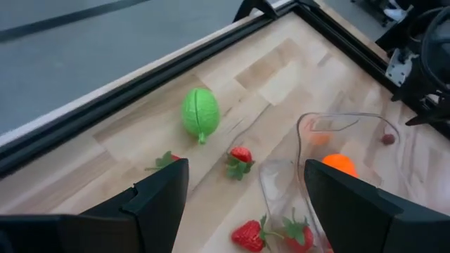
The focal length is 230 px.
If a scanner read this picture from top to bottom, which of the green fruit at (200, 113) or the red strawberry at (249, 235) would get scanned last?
The red strawberry.

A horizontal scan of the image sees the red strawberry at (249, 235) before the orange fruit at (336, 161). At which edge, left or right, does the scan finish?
Right.

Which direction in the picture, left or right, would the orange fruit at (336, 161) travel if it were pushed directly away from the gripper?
Right.

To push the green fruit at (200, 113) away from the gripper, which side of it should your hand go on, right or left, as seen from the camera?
Right.

